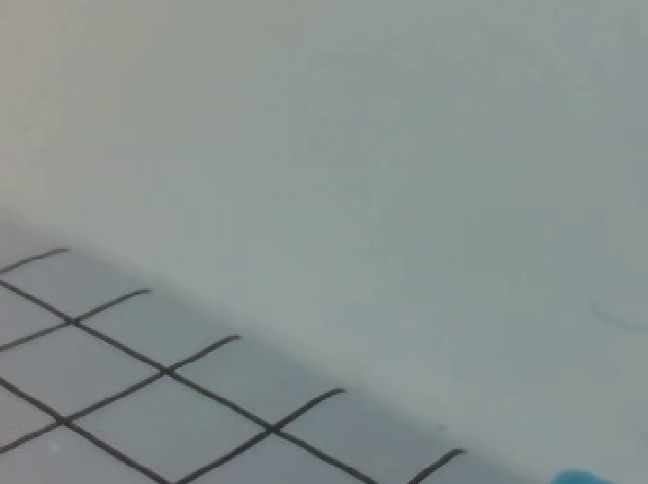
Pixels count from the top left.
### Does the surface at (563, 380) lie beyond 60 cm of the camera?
nope

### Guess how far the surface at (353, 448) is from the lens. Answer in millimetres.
322 mm

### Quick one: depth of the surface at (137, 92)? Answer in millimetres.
378 mm

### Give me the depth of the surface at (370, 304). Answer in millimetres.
336 mm

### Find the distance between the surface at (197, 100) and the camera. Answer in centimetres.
36.1 cm

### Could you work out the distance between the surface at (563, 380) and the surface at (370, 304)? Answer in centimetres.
6.5 cm

